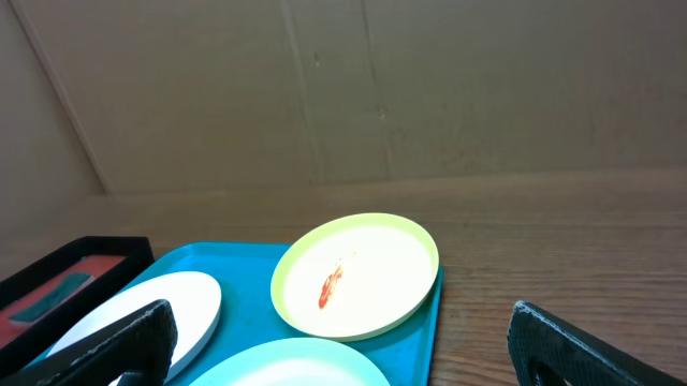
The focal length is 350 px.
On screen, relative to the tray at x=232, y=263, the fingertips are lower.
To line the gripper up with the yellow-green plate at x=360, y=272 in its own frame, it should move 21 mm right and 178 mm down.
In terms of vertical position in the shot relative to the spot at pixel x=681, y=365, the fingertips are further up.
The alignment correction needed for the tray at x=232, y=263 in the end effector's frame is 156 mm left and 227 mm down.
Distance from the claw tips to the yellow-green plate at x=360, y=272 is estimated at 309 mm.
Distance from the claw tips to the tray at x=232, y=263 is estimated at 435 mm.
